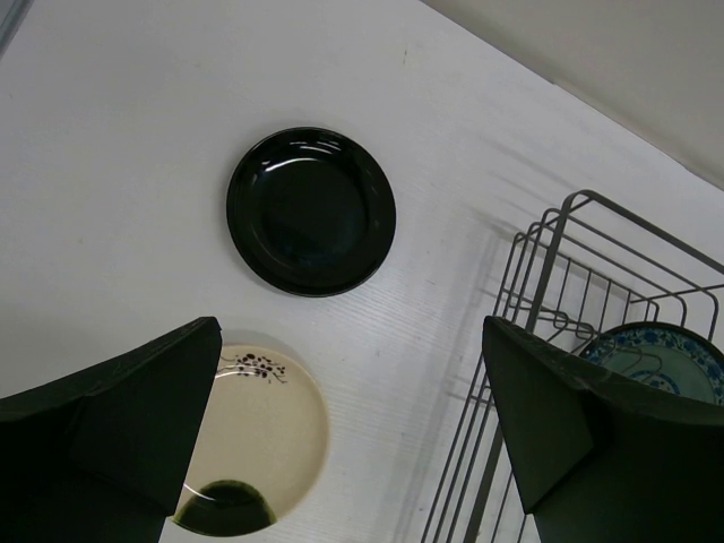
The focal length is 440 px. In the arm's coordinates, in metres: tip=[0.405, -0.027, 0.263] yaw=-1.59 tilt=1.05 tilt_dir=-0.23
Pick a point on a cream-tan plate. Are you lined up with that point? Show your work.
Cream-tan plate: pixel (263, 444)
Going straight down, the gripper lands at: (263, 329)
Gap right in the image ≈ 0.001 m
Gap up in the image ≈ -0.096 m
Image right, in the arm's axes = (cos(yaw), sin(yaw)) = (cos(-1.59), sin(-1.59)) = (-0.019, -1.000)
Image up, in the arm's axes = (-sin(yaw), cos(yaw)) = (1.000, -0.019)
Move = gap right × image right + gap up × image up = 0.001 × (-0.019, -1.000) + (-0.096) × (1.000, -0.019) = (-0.096, 0.001) m
Target = tip + move = (0.405, -0.027) + (-0.096, 0.001) = (0.309, -0.026) m
Length of the move = √((-0.096)² + 0.001²) = 0.096 m
Lined up (within 0.02 m)? 0.096 ≥ 0.02, so no
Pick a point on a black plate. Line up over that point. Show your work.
Black plate: pixel (310, 203)
Going straight down, the gripper lands at: (263, 329)
Gap right in the image ≈ 0.039 m
Gap up in the image ≈ 0.113 m
Image right, in the arm's axes = (cos(yaw), sin(yaw)) = (cos(-1.59), sin(-1.59)) = (-0.019, -1.000)
Image up, in the arm's axes = (-sin(yaw), cos(yaw)) = (1.000, -0.019)
Move = gap right × image right + gap up × image up = 0.039 × (-0.019, -1.000) + 0.113 × (1.000, -0.019) = (0.112, -0.041) m
Target = tip + move = (0.405, -0.027) + (0.112, -0.041) = (0.517, -0.068) m
Length of the move = √(0.112² + (-0.041)²) = 0.119 m
Lined up to begin with (within 0.02 m)? 0.119 ≥ 0.02, so no
